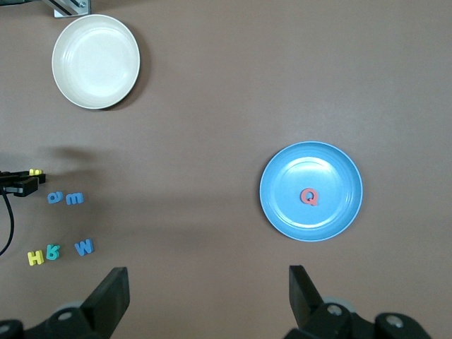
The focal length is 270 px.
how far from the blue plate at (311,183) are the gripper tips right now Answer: Distance from the claw tips to the blue plate is estimated at 42.7 cm.
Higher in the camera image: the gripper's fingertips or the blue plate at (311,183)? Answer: In the camera image, the blue plate at (311,183) appears higher than the gripper's fingertips.
